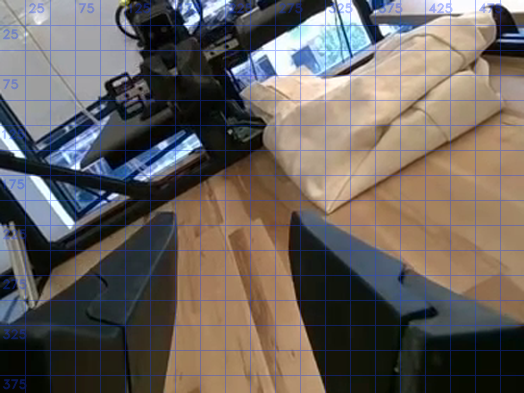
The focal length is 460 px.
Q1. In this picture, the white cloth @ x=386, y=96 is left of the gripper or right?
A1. right

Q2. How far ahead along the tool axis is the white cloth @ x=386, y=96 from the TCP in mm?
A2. 384

